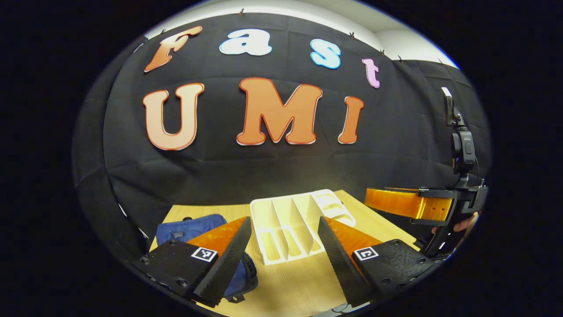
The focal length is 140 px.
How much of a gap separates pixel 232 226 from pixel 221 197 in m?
0.655

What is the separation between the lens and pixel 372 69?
1.935 ft

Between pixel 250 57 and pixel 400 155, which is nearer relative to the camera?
pixel 250 57

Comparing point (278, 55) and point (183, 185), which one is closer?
point (278, 55)

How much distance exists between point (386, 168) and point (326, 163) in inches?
26.77

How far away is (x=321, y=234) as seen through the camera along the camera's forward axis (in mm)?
123

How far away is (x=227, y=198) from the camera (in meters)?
0.704

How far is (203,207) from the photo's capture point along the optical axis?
2.311ft

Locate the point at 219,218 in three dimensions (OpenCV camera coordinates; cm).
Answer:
(-25.8, 26.8, 50.2)

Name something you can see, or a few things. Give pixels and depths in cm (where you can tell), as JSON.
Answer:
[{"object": "worktop", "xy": [294, 285]}, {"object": "white bookshelf", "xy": [290, 229], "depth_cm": 56.9}, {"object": "blue schoolbag", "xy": [187, 229], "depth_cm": 41.3}]

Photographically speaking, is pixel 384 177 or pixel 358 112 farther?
pixel 384 177

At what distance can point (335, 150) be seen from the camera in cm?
75.0

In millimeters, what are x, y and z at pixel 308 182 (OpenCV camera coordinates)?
(157, 138, 789)

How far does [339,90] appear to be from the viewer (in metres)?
0.602

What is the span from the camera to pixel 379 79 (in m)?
0.637

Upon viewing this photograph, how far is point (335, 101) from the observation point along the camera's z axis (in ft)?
2.049

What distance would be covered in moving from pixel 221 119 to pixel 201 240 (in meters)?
0.543

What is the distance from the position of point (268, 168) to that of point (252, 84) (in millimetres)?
441
